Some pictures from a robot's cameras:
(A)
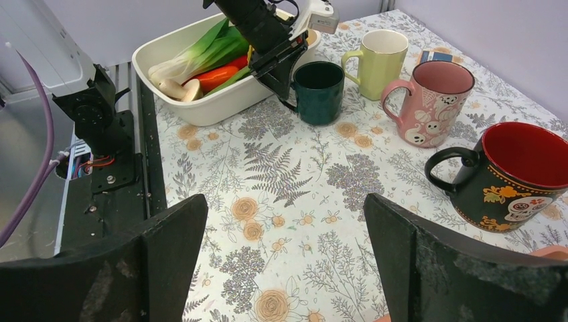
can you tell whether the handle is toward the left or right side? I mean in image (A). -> right
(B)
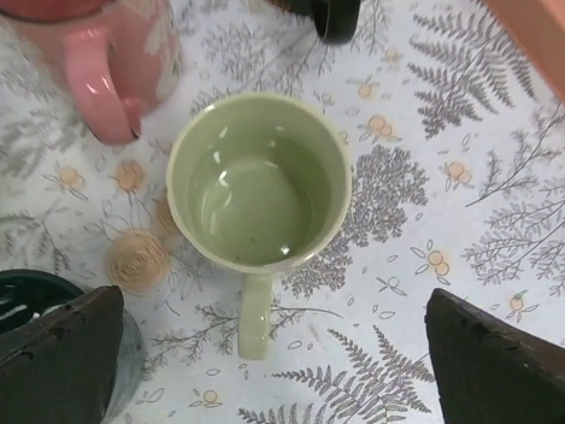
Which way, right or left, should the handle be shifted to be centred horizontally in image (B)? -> right
